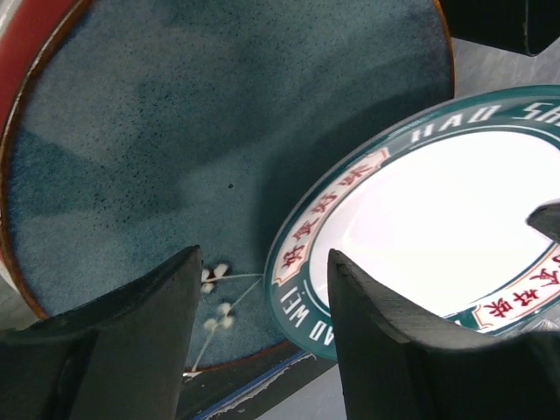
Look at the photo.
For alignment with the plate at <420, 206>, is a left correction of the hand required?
No
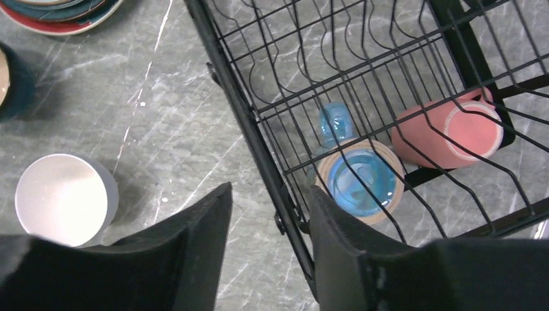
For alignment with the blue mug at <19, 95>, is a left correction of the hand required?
Yes
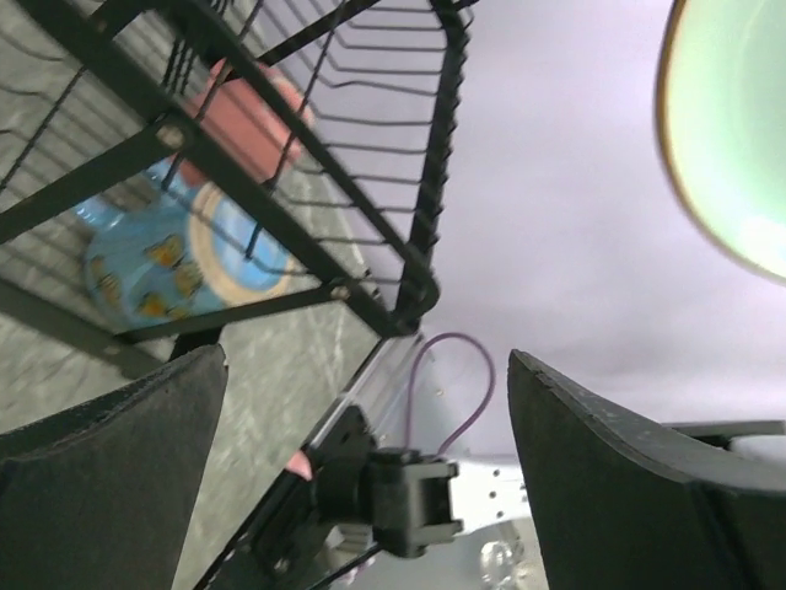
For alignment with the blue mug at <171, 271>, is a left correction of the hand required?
Yes
